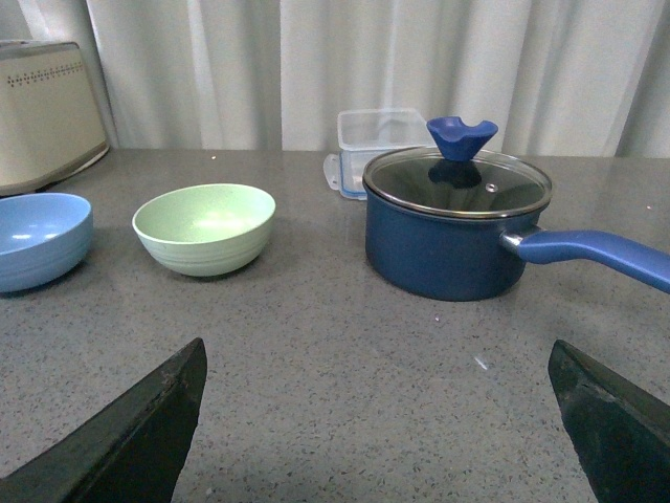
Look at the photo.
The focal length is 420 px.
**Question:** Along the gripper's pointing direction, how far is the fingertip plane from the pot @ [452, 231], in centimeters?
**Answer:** About 22.0 cm along the axis.

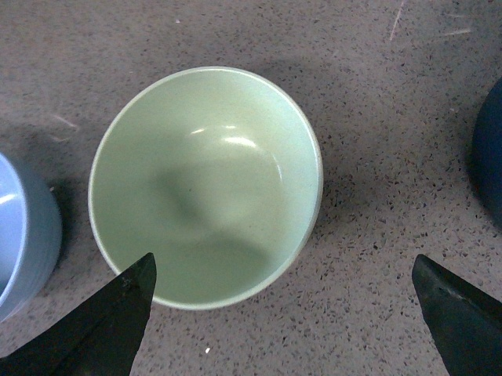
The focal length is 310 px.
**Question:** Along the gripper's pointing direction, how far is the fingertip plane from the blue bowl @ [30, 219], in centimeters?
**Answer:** About 8.1 cm along the axis.

